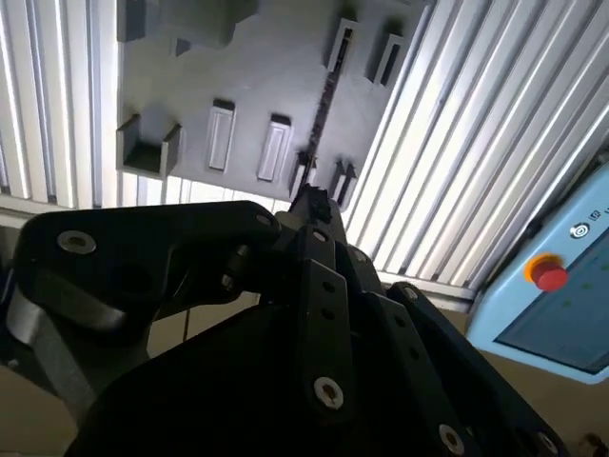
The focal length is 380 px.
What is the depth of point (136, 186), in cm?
34.6
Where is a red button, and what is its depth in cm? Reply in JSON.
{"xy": [548, 275], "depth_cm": 35.3}
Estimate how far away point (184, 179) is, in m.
0.343
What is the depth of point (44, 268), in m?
0.064
